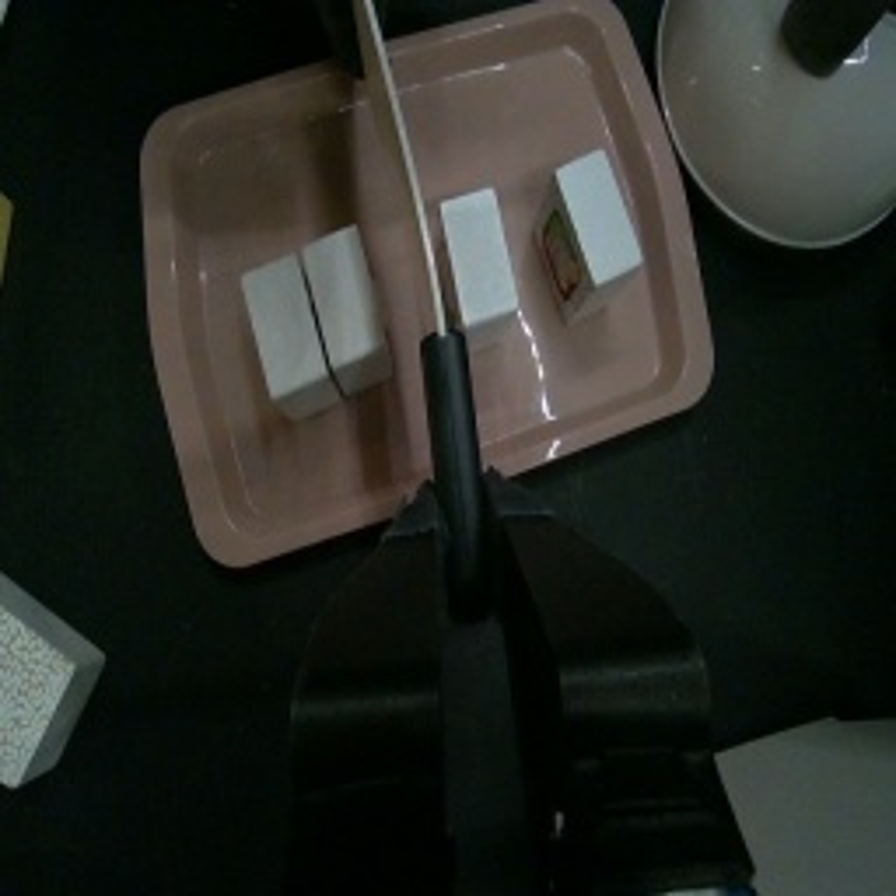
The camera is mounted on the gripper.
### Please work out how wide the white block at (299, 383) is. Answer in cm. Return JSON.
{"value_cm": 2.1}

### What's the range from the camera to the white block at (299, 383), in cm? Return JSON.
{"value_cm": 19.4}

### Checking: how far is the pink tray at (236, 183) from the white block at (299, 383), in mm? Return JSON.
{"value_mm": 95}

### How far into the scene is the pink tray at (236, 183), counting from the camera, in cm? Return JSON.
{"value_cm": 24.2}

